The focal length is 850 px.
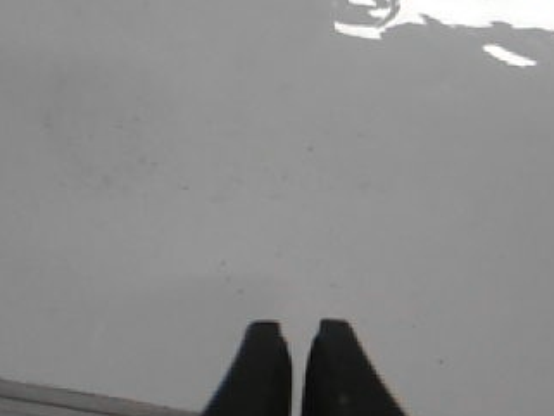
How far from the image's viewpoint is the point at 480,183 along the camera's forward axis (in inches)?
6.35

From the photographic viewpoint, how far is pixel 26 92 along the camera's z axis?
0.16 metres

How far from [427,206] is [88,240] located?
0.06 meters

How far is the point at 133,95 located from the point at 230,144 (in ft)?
0.07

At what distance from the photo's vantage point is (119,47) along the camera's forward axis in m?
0.17

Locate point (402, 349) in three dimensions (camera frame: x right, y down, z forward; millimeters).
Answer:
(23, 26, 158)

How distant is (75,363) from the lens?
0.16 m

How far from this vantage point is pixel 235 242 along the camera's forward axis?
0.526ft

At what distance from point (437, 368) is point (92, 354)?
0.206 ft

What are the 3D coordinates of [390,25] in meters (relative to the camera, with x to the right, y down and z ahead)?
(0.022, -0.036, 0.165)

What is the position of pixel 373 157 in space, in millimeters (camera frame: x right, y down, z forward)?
(19, -10, 162)

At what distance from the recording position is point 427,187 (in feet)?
0.53

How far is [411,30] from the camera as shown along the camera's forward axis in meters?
0.17

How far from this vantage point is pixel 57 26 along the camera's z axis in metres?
0.17

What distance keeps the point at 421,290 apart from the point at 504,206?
0.074 feet

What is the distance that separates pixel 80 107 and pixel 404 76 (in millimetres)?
63

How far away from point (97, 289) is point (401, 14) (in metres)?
0.08

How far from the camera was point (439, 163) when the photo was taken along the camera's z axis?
162 millimetres
